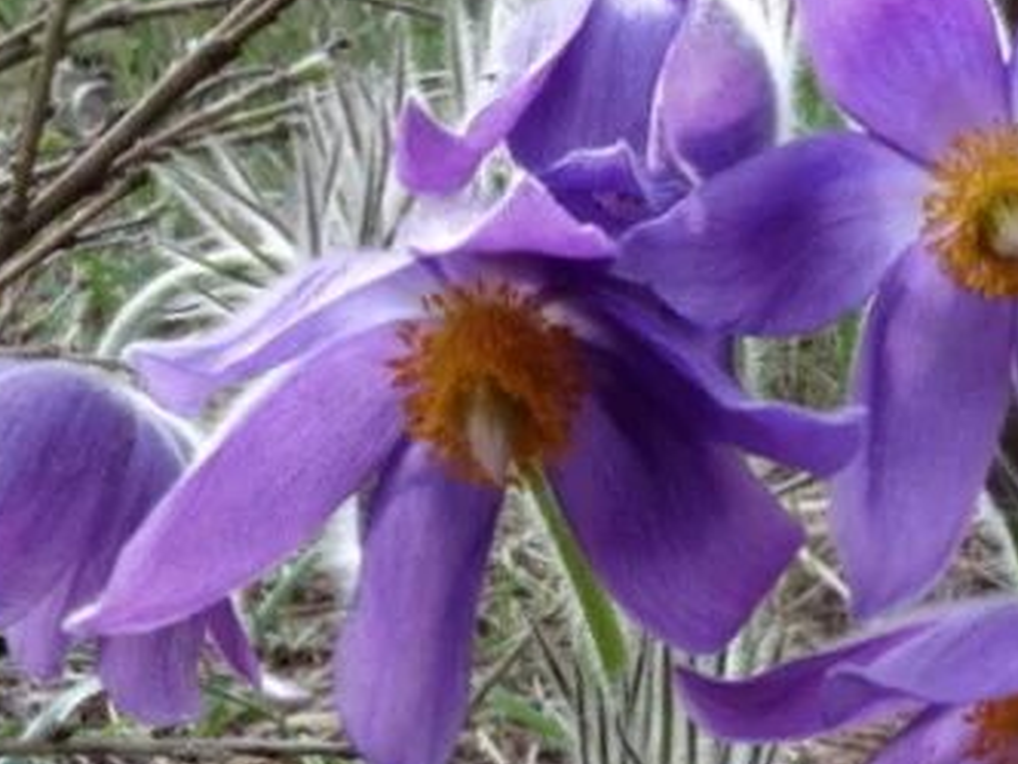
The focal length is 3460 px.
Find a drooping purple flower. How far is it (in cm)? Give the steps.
Position in the image: (455, 446)
Opposite edges: (173, 489), (853, 421)
Apparent size = √((853 - 173)² + (489 - 421)²) = 683 px
Real size ≈ 8.3 cm
Depth = focal length · real size / apparent size = 3460 · 8.3 / 683 = 42.0 cm
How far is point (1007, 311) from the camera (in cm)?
43.7
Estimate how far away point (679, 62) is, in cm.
41.5
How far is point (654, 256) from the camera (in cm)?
39.8
